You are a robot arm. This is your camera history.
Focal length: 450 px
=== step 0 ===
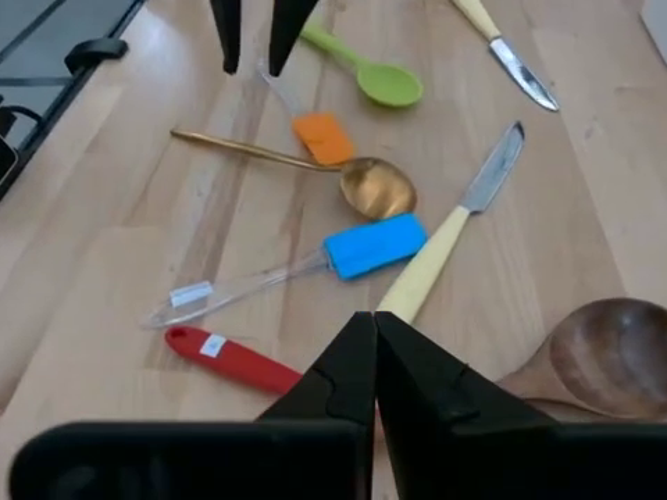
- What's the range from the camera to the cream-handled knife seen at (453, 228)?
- approximately 27.6 cm
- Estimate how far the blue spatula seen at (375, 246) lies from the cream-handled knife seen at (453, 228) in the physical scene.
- approximately 4.9 cm
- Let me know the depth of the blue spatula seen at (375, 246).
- approximately 27.2 cm
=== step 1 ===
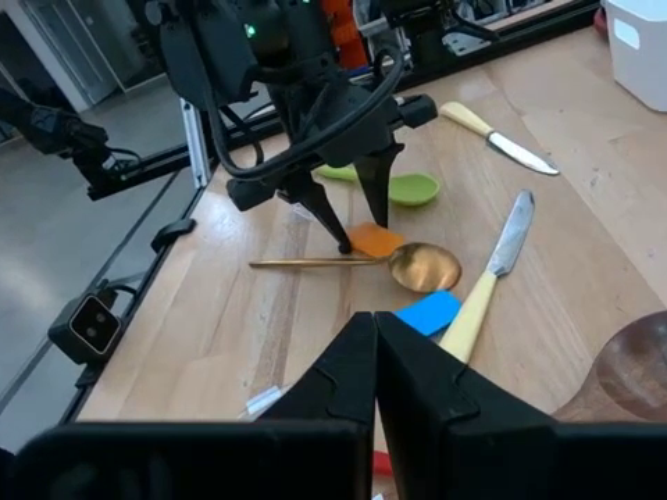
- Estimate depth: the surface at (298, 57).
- approximately 30.8 cm
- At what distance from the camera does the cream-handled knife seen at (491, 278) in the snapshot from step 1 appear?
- approximately 30.9 cm
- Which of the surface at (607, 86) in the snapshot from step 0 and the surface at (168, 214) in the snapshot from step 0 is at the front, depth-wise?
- the surface at (168, 214) in the snapshot from step 0
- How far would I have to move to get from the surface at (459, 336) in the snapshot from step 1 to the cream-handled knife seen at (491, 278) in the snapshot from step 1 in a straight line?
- approximately 5.8 cm
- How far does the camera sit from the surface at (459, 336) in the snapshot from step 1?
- approximately 27.4 cm
